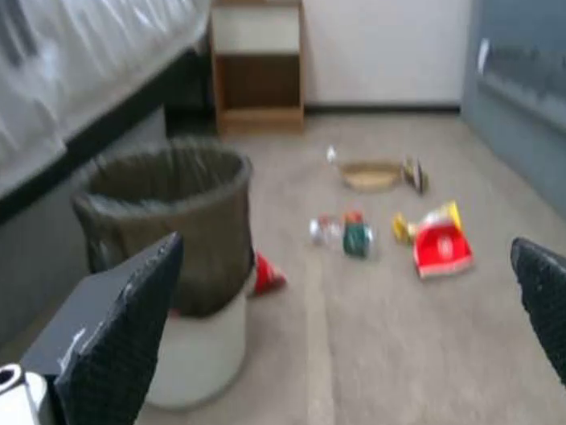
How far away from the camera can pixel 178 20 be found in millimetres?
1284

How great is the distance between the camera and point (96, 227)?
1.592 ft

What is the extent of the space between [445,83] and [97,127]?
1.634m

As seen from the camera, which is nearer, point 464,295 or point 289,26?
point 464,295

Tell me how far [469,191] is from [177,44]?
3.273 feet

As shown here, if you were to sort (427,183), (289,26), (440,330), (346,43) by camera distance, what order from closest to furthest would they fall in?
(440,330), (427,183), (289,26), (346,43)

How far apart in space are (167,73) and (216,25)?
36.0cm

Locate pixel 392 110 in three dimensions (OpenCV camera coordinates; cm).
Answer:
(56.0, -38.7, 198.3)

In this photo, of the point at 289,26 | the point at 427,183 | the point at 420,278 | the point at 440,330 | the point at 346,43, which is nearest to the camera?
the point at 440,330

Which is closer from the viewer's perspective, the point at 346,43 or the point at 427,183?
the point at 427,183

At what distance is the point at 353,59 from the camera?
6.290 ft

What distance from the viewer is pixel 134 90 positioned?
1.059 meters

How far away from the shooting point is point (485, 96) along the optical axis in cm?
160.9

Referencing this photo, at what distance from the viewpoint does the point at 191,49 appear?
1.557m

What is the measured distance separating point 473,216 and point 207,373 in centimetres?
83.0

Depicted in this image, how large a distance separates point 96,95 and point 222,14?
858 mm

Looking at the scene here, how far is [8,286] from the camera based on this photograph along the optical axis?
700mm

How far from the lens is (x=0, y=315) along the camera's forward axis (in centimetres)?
68.9

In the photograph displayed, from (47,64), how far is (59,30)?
0.068 meters

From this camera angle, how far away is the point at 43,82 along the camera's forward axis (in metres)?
0.657

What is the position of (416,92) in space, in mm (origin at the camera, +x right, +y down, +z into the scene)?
(674, -452, 1955)

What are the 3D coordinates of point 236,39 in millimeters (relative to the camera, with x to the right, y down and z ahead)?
(-184, -525, 1618)

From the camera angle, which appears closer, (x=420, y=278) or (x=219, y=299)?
(x=219, y=299)
